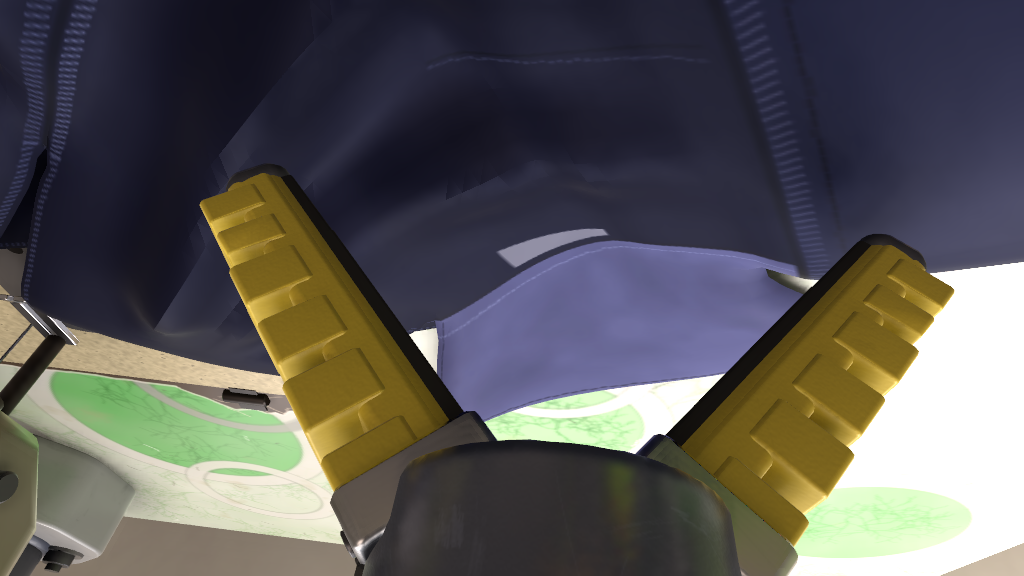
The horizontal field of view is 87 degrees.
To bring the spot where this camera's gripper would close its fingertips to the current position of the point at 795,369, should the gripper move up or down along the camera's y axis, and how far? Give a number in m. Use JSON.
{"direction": "down", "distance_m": 0.026}

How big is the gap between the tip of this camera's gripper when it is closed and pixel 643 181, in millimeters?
24

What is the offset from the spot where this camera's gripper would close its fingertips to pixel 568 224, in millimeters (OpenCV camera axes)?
(4, -6, 36)

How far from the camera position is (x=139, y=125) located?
0.14m

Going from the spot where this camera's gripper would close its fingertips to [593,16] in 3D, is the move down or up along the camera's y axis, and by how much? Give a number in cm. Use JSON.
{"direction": "up", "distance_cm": 3.9}

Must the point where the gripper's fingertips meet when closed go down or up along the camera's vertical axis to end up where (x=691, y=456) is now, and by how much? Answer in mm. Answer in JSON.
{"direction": "down", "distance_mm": 36}

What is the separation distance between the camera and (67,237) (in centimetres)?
17.1

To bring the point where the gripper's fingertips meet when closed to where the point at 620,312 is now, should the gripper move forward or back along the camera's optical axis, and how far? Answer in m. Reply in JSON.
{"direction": "forward", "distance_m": 0.065}

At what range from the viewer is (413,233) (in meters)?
0.16

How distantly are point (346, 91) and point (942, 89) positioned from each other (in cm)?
12.0

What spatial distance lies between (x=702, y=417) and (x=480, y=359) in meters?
0.14

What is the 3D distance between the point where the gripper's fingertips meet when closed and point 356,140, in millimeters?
63

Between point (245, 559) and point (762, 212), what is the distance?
80.9 cm

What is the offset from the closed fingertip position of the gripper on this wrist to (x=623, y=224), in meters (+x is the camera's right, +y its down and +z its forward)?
(0.019, -0.005, 0.030)

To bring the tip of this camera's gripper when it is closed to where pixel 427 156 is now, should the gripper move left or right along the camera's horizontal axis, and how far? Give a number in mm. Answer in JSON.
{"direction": "left", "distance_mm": 34}

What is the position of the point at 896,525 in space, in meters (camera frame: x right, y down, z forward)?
(0.223, 0.138, 0.313)

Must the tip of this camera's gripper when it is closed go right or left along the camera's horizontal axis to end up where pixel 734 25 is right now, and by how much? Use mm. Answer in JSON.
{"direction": "right", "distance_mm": 27}

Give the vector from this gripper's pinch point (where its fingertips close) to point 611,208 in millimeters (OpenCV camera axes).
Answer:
(15, -9, 25)

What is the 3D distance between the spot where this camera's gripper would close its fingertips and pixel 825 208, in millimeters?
59

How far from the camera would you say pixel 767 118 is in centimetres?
10.8
